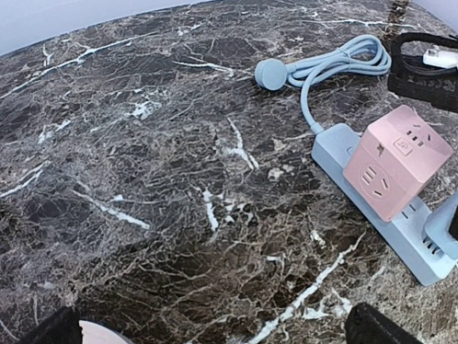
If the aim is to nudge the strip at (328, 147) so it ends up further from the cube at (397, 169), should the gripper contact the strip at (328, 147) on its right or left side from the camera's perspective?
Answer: Right.
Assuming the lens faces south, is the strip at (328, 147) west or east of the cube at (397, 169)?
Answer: East.
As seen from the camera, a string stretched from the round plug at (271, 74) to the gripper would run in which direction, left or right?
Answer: Left.
